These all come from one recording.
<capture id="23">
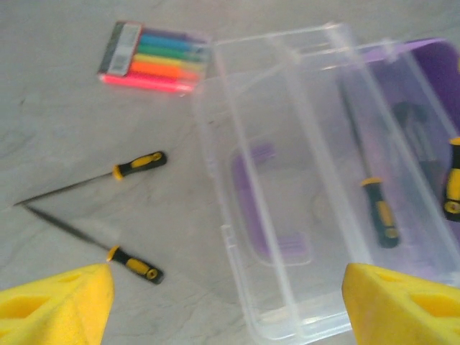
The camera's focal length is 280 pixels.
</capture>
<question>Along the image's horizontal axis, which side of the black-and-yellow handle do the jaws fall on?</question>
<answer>left</answer>
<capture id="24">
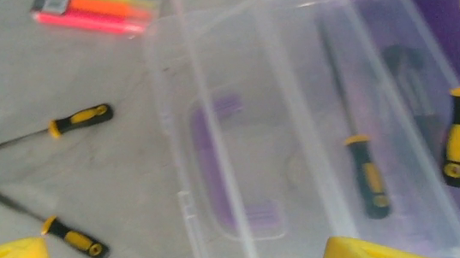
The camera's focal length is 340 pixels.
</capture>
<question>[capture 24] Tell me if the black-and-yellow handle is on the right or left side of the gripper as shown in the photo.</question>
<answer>right</answer>
